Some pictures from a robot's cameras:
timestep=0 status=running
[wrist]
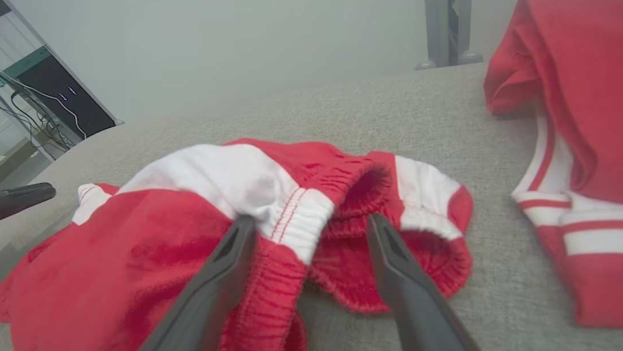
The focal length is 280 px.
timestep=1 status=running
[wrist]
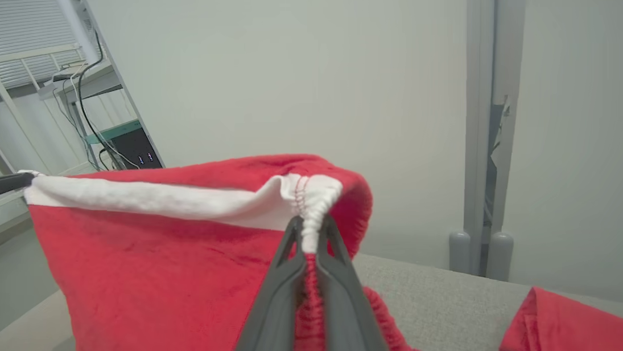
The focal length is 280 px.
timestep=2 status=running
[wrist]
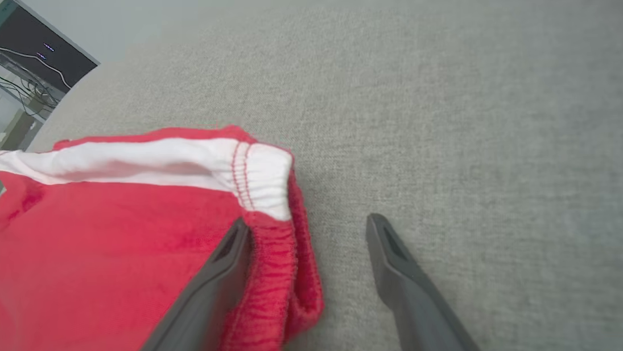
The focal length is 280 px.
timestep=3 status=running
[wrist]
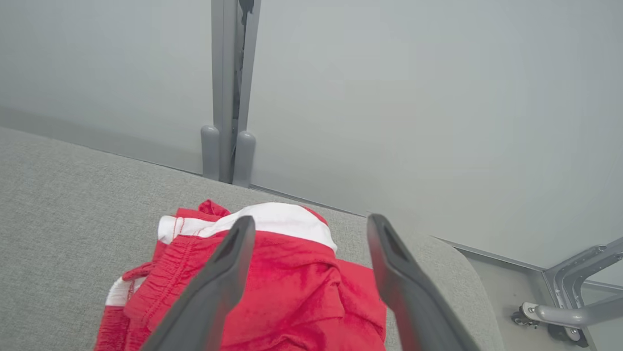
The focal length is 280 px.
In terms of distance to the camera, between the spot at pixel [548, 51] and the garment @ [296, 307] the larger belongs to the spot at pixel [548, 51].
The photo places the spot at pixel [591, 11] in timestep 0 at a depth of 139 mm.
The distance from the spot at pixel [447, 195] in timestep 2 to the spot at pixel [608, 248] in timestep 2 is 39 mm.
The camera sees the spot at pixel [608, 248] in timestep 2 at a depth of 64 mm.
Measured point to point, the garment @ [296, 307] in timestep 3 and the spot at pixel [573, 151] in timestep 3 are 554 mm apart.
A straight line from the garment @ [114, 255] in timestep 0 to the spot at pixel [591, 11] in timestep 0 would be 242 mm long.
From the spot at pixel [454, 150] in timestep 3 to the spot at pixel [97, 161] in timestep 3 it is 546 mm.
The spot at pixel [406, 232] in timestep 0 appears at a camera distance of 105 mm.
